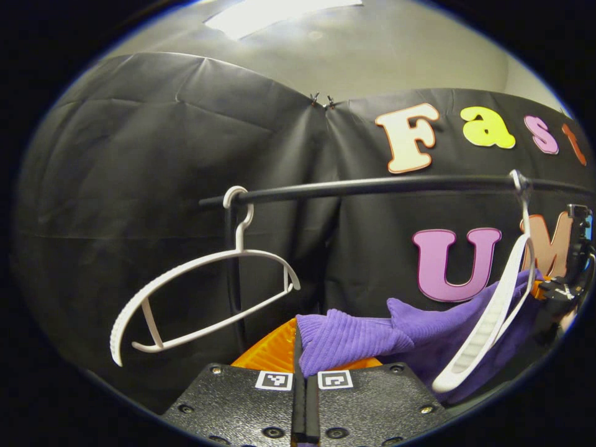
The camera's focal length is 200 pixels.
Q1. Depth to pixel <251, 173>, please. Reply in plain English.
A1. Somewhere near 20.3 inches.

Q2. How far away from the viewer does pixel <145, 208> sit? Reply in plain English.
A2. It's about 12.2 inches away.

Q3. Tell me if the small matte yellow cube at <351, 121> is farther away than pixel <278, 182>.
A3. There isn't a small matte yellow cube in this view.

Q4. the depth at the black rail at <380, 184>? Reply in plain English.
A4. The black rail at <380, 184> sits about 7.0 inches away.

